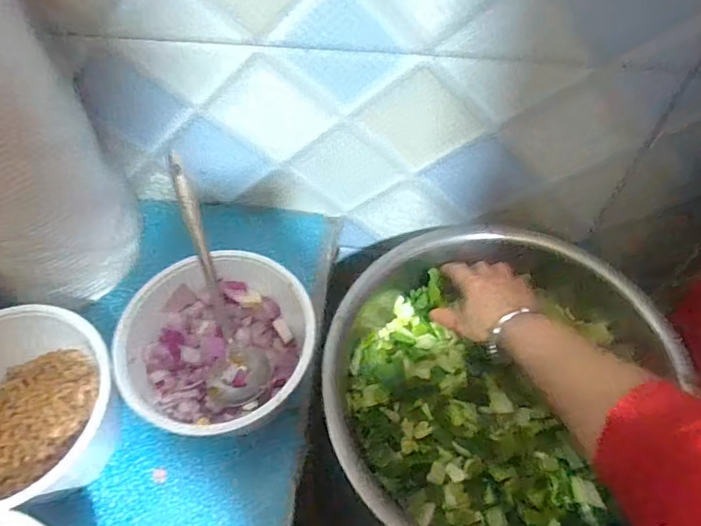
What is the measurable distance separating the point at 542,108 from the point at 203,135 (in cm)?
35.4

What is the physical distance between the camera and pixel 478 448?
51.2cm

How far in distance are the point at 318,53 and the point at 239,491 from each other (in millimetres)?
404

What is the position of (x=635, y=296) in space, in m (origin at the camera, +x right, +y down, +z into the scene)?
(0.296, 0.035, 0.529)

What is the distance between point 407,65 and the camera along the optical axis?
0.458 m

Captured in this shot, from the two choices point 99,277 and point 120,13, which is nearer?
point 120,13

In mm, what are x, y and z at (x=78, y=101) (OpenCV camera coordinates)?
(-252, -150, 472)

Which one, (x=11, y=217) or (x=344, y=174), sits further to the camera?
(x=344, y=174)

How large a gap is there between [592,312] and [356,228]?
0.976 ft

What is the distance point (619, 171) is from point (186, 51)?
45.2 centimetres

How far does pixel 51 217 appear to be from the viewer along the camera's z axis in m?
0.482

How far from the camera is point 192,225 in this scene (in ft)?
1.594

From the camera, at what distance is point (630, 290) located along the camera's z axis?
53.0 centimetres

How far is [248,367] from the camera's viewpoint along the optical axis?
482 millimetres

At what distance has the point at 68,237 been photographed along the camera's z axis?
505 mm

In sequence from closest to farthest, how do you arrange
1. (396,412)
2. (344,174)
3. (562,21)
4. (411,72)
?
(562,21)
(411,72)
(396,412)
(344,174)

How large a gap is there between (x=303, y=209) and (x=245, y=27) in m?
0.238

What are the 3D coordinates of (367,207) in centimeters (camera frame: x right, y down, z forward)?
(2.1, -6.9, 63.7)

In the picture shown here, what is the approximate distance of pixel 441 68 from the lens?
0.454 m

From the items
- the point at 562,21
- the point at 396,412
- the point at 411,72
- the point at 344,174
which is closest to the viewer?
the point at 562,21

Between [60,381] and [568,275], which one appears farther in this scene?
[568,275]

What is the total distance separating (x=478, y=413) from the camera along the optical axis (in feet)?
1.747

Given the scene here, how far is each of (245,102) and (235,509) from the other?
39.1 centimetres
